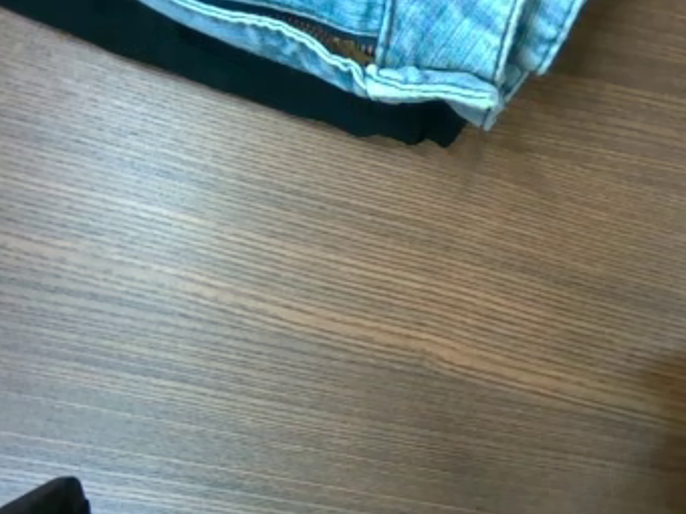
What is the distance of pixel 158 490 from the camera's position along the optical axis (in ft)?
0.918

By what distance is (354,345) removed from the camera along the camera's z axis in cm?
27.5

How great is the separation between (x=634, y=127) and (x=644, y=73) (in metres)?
0.023

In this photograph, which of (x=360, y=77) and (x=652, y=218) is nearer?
(x=360, y=77)

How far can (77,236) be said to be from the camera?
27.9cm

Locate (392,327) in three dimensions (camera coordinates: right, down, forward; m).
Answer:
(0.021, 0.030, 0.274)

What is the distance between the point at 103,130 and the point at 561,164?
189mm

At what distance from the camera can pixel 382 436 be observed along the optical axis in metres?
0.276

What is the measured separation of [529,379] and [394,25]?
0.157 meters

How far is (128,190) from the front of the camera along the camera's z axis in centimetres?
27.7

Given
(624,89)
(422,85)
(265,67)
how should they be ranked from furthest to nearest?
1. (624,89)
2. (265,67)
3. (422,85)

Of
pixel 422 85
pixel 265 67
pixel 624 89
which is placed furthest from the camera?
pixel 624 89

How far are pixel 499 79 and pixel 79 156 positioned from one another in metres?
0.175

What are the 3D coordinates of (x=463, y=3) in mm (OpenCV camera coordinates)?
(35, -74, 189)

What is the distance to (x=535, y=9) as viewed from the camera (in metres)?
0.197

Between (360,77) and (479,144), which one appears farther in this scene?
(479,144)

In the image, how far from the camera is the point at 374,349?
10.82 inches

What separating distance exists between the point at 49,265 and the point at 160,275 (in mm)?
45

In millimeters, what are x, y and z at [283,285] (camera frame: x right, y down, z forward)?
(-24, 12, 276)

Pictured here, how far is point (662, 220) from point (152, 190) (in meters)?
0.214

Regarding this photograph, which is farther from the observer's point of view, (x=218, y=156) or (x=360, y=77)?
(x=218, y=156)

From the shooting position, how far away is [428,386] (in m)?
0.274

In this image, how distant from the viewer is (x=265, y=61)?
23.8cm
